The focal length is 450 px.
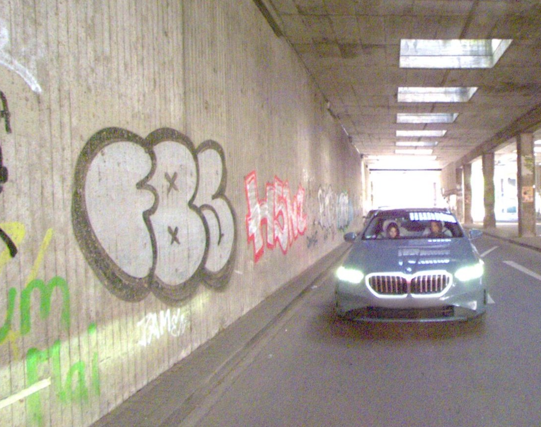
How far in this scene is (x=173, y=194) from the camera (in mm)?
4761

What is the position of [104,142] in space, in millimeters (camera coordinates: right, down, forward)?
(-1144, -526, 3807)

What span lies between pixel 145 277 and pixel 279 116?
5.18m

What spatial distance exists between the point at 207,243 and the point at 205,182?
69cm

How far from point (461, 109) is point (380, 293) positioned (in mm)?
11524

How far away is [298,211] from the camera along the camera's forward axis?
1021 centimetres

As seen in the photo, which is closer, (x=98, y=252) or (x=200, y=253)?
(x=98, y=252)

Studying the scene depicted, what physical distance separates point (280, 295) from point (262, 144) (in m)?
2.76

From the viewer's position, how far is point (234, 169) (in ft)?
21.2

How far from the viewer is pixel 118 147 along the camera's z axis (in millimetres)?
3919

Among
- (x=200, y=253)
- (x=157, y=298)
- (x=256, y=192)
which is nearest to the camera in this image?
(x=157, y=298)

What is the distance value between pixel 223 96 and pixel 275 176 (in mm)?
2574

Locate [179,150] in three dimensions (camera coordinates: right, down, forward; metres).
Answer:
(-0.81, -0.63, 4.86)

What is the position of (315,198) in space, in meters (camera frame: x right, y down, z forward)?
(1.29, -0.39, 12.27)

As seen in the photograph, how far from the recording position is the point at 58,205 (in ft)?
11.0

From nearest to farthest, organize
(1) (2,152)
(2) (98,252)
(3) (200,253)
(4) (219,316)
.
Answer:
(1) (2,152) → (2) (98,252) → (3) (200,253) → (4) (219,316)

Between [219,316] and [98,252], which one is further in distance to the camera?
[219,316]

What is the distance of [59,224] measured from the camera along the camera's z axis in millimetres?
3375

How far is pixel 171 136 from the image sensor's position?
4727 mm

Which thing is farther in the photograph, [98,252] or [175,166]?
[175,166]

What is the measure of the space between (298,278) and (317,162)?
12.9 feet

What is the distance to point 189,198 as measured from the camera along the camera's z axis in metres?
5.10

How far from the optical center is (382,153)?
28502mm
